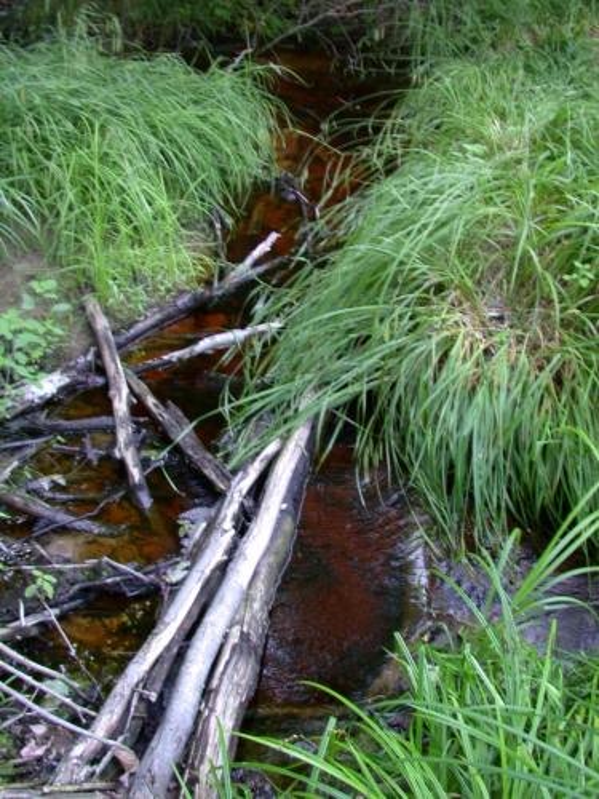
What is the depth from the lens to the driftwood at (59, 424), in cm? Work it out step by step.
Edge pixels: (5, 428), (114, 423)
Actual span across the view ≈ 37.4 cm
Apparent span = √((114 − 5)² + (428 − 423)²) = 109 px
Focal length ≈ 1000 px
Depth = focal length × actual span / apparent span = 1000 × 37.4 / 109 = 343.1 cm
